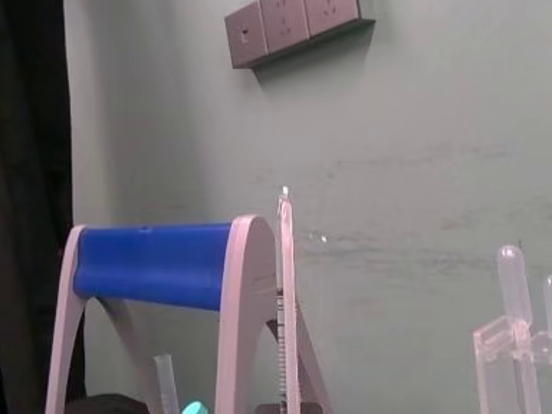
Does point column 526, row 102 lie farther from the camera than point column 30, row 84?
no
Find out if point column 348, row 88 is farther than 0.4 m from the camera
yes
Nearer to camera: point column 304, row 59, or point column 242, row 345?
Point column 242, row 345 is closest.
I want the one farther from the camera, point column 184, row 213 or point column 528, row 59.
Point column 184, row 213 lies farther out.
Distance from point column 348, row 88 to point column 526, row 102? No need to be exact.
roughly 0.25 m
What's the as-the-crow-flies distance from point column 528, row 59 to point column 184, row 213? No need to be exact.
About 0.70 m apart.
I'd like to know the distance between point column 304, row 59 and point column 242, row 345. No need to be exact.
approx 0.56 m
